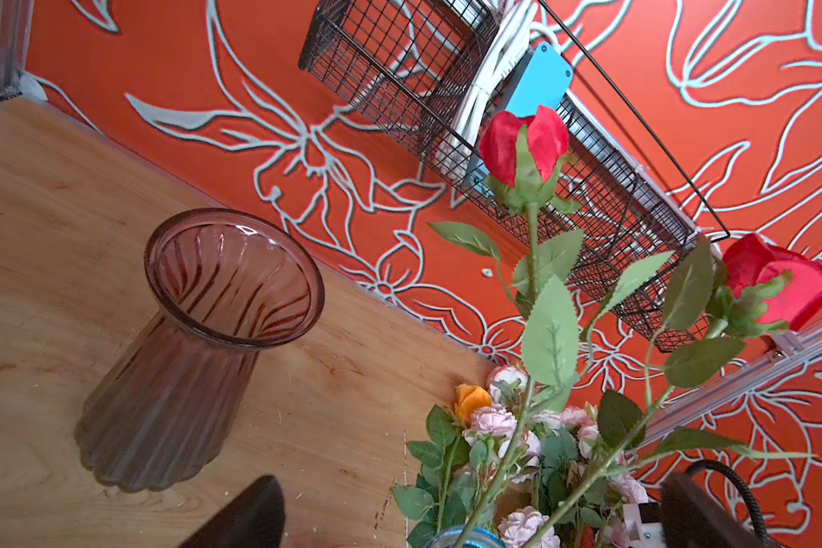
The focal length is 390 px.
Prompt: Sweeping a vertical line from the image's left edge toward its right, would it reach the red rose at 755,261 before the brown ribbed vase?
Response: no

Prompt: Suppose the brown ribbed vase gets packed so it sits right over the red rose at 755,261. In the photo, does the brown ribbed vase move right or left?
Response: right

